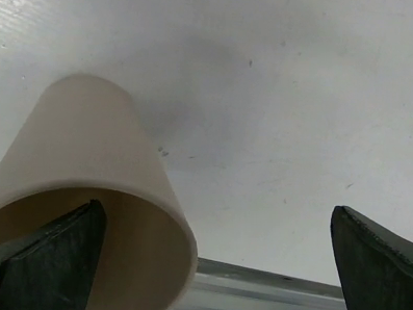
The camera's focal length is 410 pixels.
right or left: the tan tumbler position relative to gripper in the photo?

left

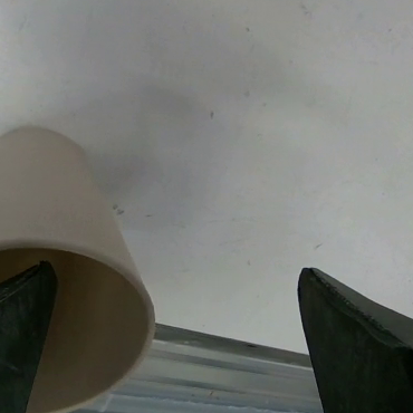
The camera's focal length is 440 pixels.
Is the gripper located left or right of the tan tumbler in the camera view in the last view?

right

